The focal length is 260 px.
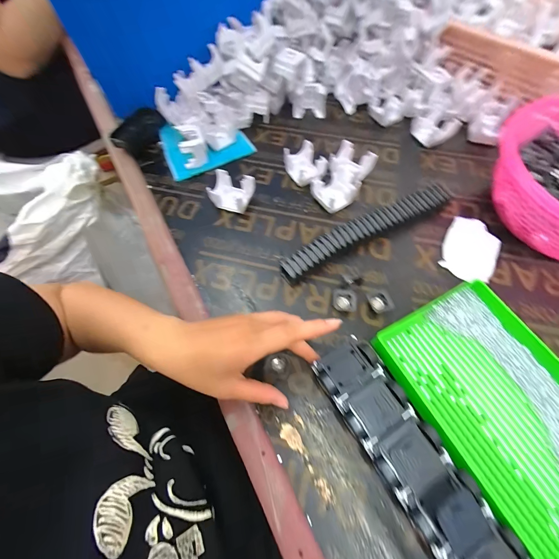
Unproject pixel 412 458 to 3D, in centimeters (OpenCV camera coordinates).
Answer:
(11.6, 15.6, 22.6)

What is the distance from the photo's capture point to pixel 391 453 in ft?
0.75

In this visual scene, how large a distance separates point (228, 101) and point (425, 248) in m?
0.41

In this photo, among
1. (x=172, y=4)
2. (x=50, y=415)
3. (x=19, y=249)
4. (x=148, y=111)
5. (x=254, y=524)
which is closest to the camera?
(x=50, y=415)

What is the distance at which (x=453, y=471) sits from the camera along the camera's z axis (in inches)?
8.71

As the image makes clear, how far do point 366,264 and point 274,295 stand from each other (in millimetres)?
137

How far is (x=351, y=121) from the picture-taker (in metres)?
0.49

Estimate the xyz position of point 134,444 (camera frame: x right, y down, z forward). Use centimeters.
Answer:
(-12.7, 14.5, 22.8)

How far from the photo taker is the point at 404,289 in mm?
342

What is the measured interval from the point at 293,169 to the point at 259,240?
15.5 centimetres

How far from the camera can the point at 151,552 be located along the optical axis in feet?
0.63

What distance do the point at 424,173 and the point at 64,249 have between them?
64.9 centimetres

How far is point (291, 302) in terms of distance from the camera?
1.112ft

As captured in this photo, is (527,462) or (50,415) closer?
(50,415)

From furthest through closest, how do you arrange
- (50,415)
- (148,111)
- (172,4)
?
(148,111) → (172,4) → (50,415)

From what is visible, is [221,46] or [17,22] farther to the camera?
[17,22]

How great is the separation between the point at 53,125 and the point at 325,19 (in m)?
0.79

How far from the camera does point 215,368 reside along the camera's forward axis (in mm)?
222

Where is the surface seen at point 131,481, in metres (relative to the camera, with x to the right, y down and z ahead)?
(-0.119, 0.161, 0.208)

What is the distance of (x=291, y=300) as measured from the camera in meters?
0.34

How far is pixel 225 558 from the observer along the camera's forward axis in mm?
320

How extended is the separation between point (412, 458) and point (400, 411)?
0.04 meters

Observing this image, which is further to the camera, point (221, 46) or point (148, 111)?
point (148, 111)
